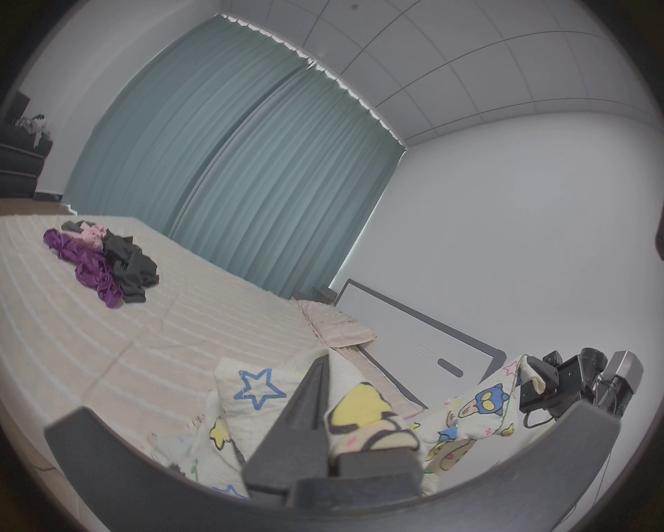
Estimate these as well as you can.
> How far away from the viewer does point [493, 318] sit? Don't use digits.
twenty-seven inches
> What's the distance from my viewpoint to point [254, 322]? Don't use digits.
thirty-two inches
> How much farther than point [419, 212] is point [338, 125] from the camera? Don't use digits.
eleven inches
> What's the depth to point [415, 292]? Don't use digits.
forty-six inches
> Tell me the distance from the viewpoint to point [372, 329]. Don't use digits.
fifty inches
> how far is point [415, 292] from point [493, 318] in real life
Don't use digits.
twenty-one inches
